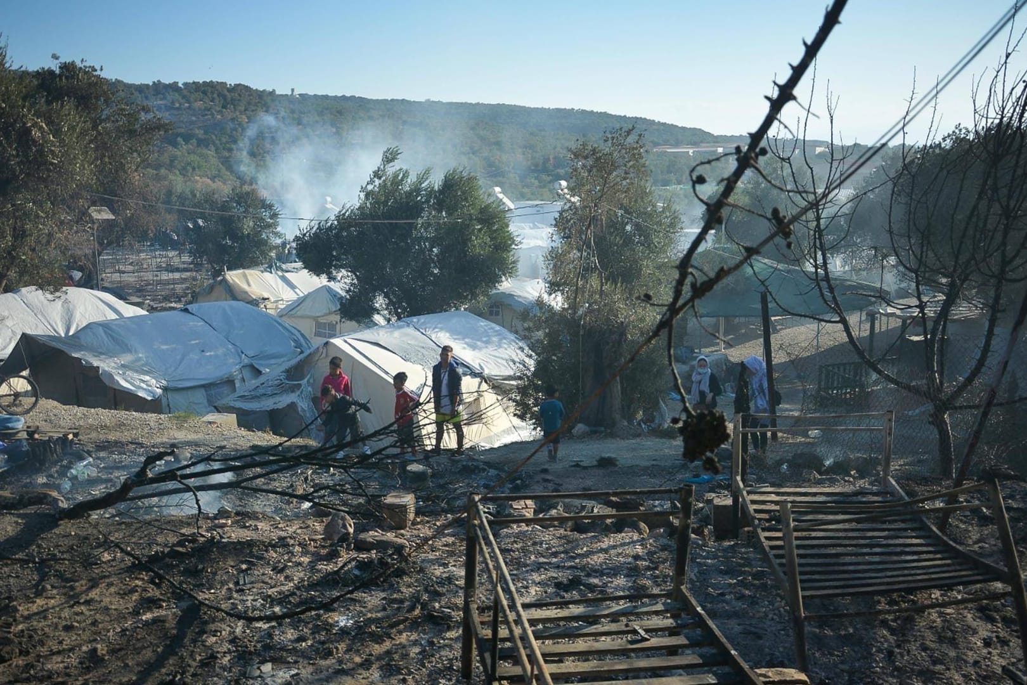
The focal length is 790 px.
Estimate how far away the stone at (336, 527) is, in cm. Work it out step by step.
Edge pixels: (323, 529), (354, 529)
Real size ≈ 24.1 cm
Size in the image = 354 − 323 = 31 px
Distance = focal length × real size / size in the image = 790 × 24.1 / 31 = 614.2 cm
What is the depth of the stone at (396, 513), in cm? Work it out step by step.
Edge pixels: (398, 491), (398, 529)
Real size ≈ 31.1 cm
Size in the image = 529 − 491 = 38 px
Distance = focal length × real size / size in the image = 790 × 31.1 / 38 = 646.6 cm
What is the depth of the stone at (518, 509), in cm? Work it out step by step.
Edge pixels: (506, 508), (535, 508)
Real size ≈ 25.9 cm
Size in the image = 535 − 506 = 29 px
Distance = focal length × real size / size in the image = 790 × 25.9 / 29 = 705.6 cm
